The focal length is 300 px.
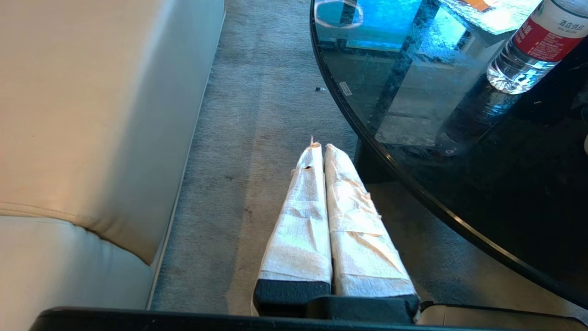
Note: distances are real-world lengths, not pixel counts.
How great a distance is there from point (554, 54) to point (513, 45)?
4.6 cm

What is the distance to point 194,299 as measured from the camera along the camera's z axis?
0.668 m

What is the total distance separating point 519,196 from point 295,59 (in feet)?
2.907

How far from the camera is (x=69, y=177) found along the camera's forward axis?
0.335 m

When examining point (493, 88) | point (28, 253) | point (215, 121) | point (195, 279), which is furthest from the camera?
point (215, 121)

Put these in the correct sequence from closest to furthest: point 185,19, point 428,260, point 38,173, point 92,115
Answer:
1. point 38,173
2. point 92,115
3. point 185,19
4. point 428,260

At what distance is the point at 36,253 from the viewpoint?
11.59 inches

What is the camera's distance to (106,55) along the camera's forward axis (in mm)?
417

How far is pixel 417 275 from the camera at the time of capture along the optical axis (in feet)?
2.383

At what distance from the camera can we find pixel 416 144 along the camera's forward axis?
14.72 inches

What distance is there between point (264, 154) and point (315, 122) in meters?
0.200

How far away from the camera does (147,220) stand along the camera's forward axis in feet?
1.498

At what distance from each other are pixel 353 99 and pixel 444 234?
0.559 m

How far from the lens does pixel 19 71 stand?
39.3 cm

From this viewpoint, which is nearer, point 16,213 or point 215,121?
point 16,213

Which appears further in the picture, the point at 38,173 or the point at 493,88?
the point at 493,88

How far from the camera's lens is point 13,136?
13.76 inches

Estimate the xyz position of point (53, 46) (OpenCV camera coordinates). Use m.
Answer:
(-0.337, -0.176, 0.416)

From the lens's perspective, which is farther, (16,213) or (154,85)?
(154,85)

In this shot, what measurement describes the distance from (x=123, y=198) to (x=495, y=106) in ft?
1.703

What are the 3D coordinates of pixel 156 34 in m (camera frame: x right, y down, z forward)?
(-0.213, -0.215, 0.463)

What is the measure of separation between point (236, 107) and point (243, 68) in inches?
7.11

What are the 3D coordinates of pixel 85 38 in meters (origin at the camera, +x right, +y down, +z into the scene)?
(-0.299, -0.192, 0.427)
